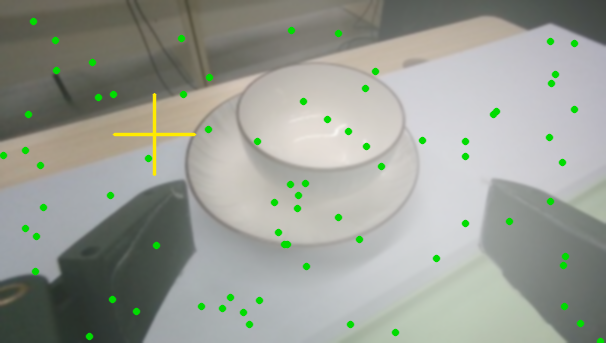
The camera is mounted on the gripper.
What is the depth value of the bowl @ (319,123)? 27.1 cm.
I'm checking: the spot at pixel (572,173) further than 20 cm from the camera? Yes.
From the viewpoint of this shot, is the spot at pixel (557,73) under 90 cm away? Yes.
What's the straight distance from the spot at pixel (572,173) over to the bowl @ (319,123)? 22.9 cm.
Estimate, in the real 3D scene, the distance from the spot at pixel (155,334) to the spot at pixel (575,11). 96.6 cm.
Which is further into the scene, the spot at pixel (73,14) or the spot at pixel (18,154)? The spot at pixel (73,14).
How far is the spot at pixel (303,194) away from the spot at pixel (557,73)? 39.6 cm.
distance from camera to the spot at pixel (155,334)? 18.4 cm.
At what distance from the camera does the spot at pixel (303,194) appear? 20.5 cm.
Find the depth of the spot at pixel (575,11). 69.9 cm.
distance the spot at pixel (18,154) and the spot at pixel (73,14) 97.8 cm.
